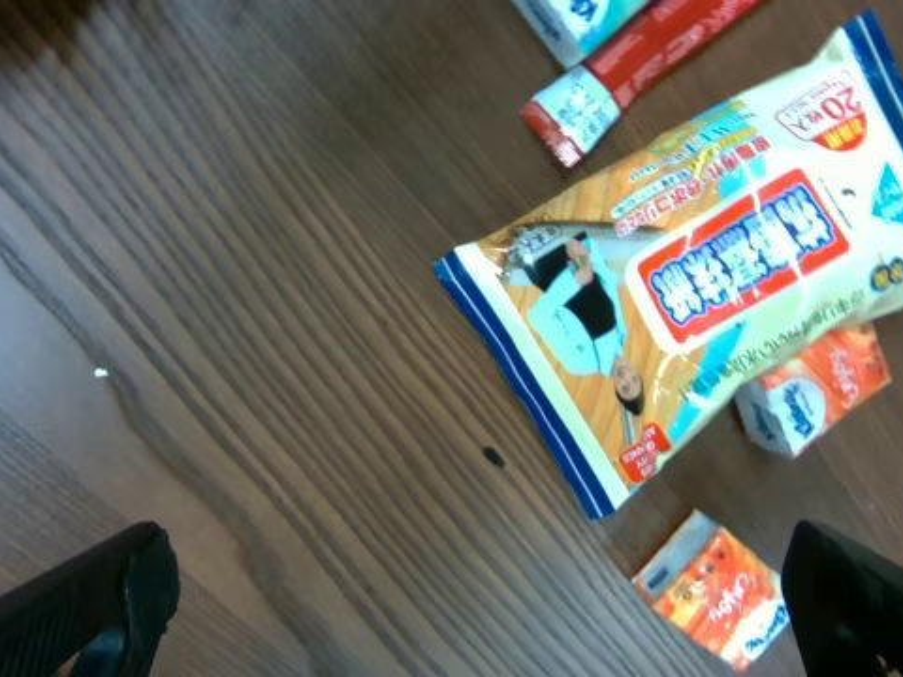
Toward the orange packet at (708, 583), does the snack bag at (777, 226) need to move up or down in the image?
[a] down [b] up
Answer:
[a]
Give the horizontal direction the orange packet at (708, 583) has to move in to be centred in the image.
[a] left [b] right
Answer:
[a]
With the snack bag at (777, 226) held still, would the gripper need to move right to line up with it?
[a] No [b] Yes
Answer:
[b]
